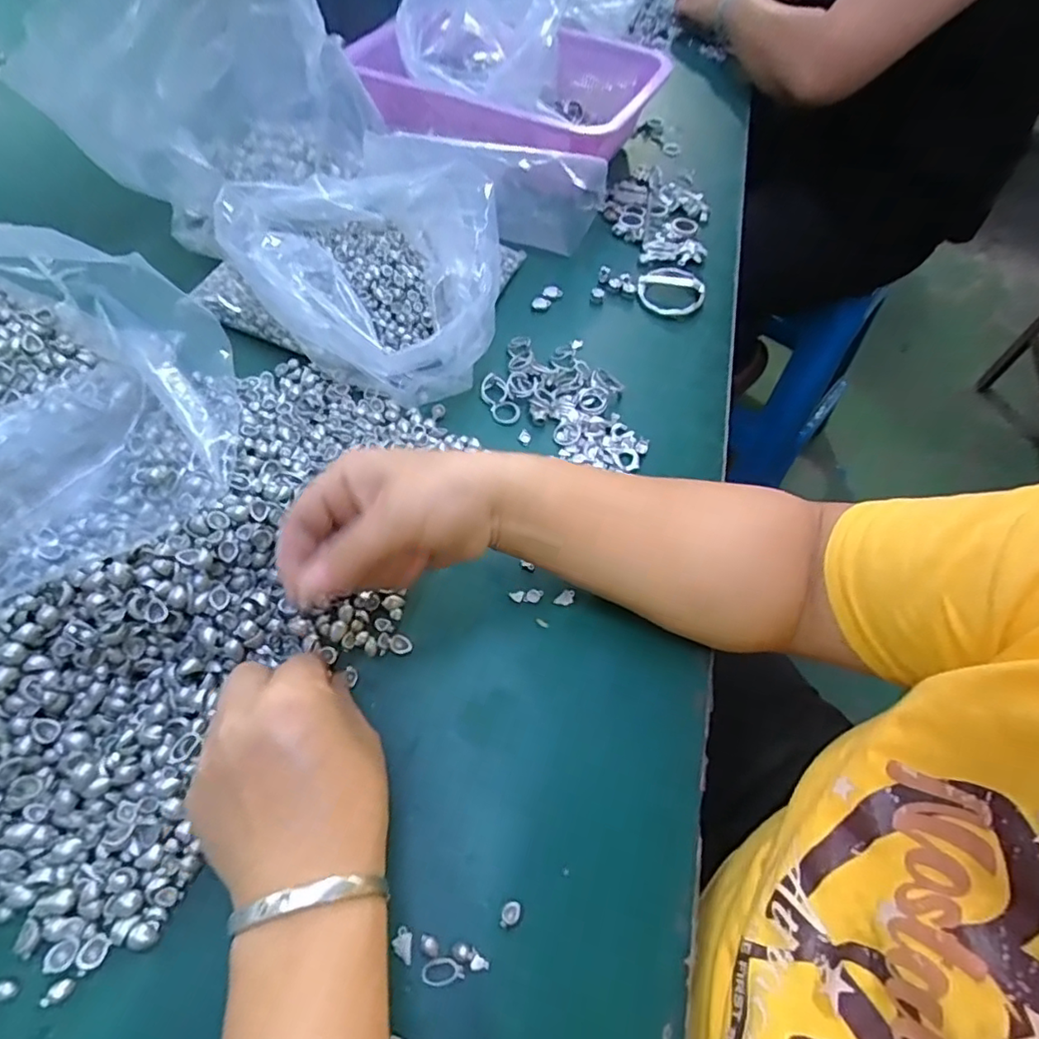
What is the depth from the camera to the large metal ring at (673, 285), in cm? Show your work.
Edge pixels: (636, 293), (705, 293)
Actual size parallel to the image plane ≈ 6.3 cm
Apparent size = 705 - 636 = 69 px
Focal length ≈ 580 px
Depth = focal length × actual size / apparent size = 580 × 6.3 / 69 = 53.0 cm
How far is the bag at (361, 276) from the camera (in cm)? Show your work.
Edge pixels: (212, 274), (501, 274)
Actual size parallel to the image plane ≈ 22.5 cm
Apparent size = 501 - 212 = 289 px
Depth = focal length × actual size / apparent size = 580 × 22.5 / 289 = 45.2 cm
